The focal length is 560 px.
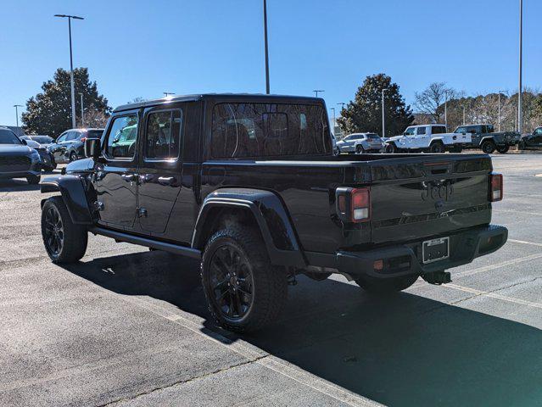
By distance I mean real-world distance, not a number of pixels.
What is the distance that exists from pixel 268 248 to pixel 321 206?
0.54 meters

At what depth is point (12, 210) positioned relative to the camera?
12.0 metres

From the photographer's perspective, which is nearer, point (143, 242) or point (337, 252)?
point (337, 252)

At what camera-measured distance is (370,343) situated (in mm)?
4137

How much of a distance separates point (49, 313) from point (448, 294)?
3670 mm

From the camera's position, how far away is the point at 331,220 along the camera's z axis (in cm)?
372

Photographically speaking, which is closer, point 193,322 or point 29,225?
point 193,322

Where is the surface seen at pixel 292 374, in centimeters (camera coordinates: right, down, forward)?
(14, 110, 361)

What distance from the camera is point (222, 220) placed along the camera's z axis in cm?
459

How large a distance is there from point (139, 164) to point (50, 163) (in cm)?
1795

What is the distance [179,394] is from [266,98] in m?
3.00

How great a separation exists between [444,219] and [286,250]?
4.14 feet

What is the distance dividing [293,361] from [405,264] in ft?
3.30

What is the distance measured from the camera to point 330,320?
4699 mm

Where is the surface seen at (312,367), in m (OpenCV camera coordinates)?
(0.28, 1.09, 3.72)

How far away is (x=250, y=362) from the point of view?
3.81 metres

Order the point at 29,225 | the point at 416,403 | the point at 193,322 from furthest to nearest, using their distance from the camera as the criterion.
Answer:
the point at 29,225
the point at 193,322
the point at 416,403

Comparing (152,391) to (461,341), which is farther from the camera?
(461,341)

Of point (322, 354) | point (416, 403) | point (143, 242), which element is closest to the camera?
point (416, 403)

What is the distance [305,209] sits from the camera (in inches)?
153

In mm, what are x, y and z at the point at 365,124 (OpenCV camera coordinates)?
(12528, -10553, 74625)

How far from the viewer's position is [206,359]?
3.86 meters

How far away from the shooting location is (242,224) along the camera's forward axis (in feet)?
14.5
